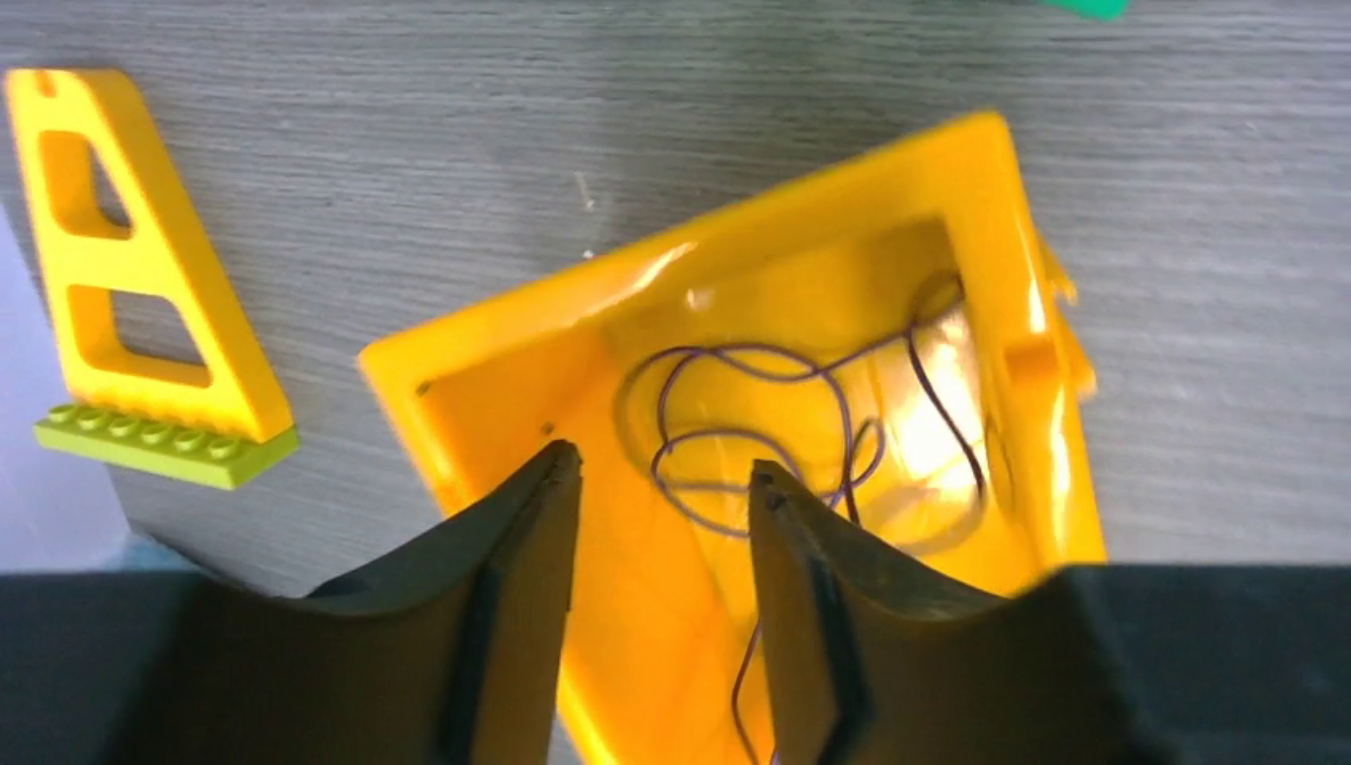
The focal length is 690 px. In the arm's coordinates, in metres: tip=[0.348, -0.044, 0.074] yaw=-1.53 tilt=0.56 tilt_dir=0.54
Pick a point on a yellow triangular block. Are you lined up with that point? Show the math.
Yellow triangular block: at (82, 120)
Where the gripper would land: (720, 377)
Error right in the image ≈ -0.202 m
Error up in the image ≈ 0.069 m
Image right, in the arm's axes = (cos(yaw), sin(yaw)) = (cos(-1.53), sin(-1.53)) = (0.041, -0.999)
Image up, in the arm's axes = (-sin(yaw), cos(yaw)) = (0.999, 0.041)
Move = error right · image right + error up · image up = -0.202 · (0.041, -0.999) + 0.069 · (0.999, 0.041) = (0.061, 0.205) m
Target = tip + move = (0.348, -0.044) + (0.061, 0.205) = (0.409, 0.161) m
Distance to move = √(0.061² + 0.205²) = 0.214 m
Lined up (within 0.02 m)? 0.214 ≥ 0.02, so no
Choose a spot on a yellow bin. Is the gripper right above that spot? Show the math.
Yellow bin: at (837, 238)
Where the gripper would land: (720, 377)
Error right in the image ≈ 0.034 m
Error up in the image ≈ 0.056 m
Image right, in the arm's axes = (cos(yaw), sin(yaw)) = (cos(-1.53), sin(-1.53)) = (0.041, -0.999)
Image up, in the arm's axes = (-sin(yaw), cos(yaw)) = (0.999, 0.041)
Move = error right · image right + error up · image up = 0.034 · (0.041, -0.999) + 0.056 · (0.999, 0.041) = (0.057, -0.032) m
Target = tip + move = (0.348, -0.044) + (0.057, -0.032) = (0.405, -0.076) m
Distance to move = √(0.057² + (-0.032)²) = 0.065 m
Lined up (within 0.02 m)? 0.065 ≥ 0.02, so no
